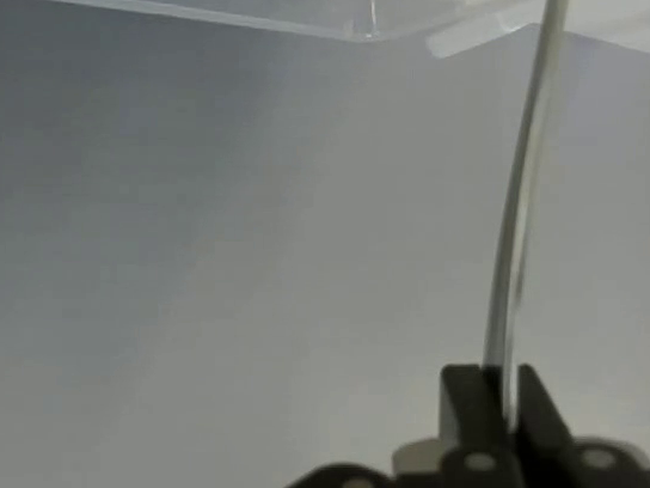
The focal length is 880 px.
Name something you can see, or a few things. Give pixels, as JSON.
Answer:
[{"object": "thin spoon handle", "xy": [531, 166]}]

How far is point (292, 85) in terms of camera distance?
645mm

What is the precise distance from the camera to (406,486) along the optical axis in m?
0.127

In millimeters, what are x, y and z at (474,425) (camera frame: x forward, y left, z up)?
(140, -24, -29)

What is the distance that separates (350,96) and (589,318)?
465mm

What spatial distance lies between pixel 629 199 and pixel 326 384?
23.75 inches

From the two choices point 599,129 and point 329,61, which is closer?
point 329,61

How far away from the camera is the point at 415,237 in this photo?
0.736 metres

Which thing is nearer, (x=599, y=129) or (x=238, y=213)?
(x=238, y=213)

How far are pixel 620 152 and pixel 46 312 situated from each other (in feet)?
2.607

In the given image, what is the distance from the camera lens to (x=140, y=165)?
0.545m

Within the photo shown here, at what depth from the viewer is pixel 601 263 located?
3.369 ft

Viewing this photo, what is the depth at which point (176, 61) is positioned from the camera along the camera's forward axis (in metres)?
0.572

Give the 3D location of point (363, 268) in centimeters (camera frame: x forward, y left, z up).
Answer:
(68.4, -3.0, -2.0)

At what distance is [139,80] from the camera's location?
0.550 m

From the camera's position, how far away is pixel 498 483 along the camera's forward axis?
0.120 metres

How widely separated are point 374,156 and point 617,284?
485 millimetres

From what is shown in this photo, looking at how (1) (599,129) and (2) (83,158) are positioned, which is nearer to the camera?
(2) (83,158)
